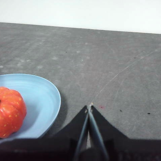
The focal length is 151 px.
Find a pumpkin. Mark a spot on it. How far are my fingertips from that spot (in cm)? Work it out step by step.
Where the fingertips would meet: pixel (88, 109), depth ≈ 13.4 cm
Pumpkin: pixel (1, 112), depth ≈ 20.3 cm
Ahead = object depth - fingertip depth = 20.3 - 13.4 = 6.9 cm
Right of the fingertips ≈ -11.7 cm
Down from the fingertips ≈ 1.7 cm
Straight-line distance = √(ahead² + right² + down²) = √(6.9² + (-11.7)² + 1.7²) = 13.7 cm
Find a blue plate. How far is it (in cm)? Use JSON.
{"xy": [47, 97], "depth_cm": 30.3}
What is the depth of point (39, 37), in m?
0.602
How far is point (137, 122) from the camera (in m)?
0.270
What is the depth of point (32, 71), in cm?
39.1
